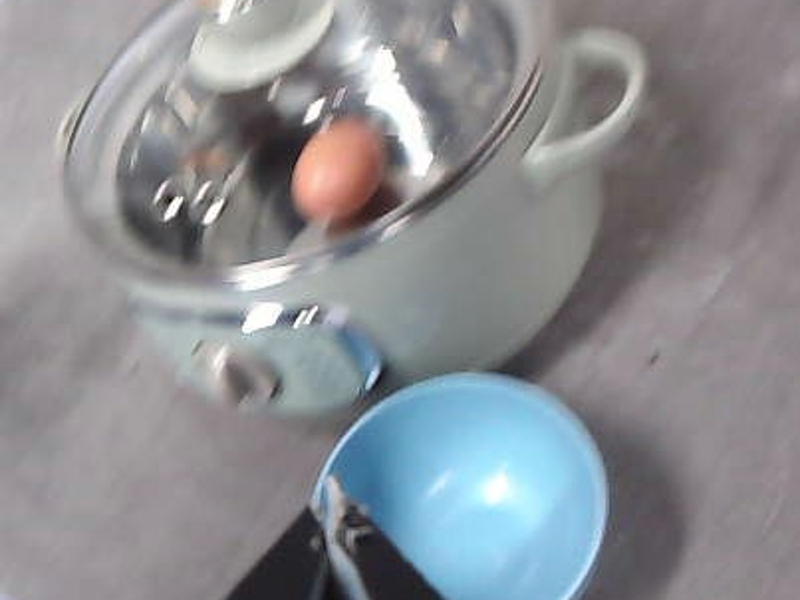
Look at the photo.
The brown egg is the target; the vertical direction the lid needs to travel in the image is down.
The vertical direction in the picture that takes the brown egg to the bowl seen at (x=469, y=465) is down.
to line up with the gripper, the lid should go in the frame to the left.
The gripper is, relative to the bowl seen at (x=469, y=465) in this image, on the left.
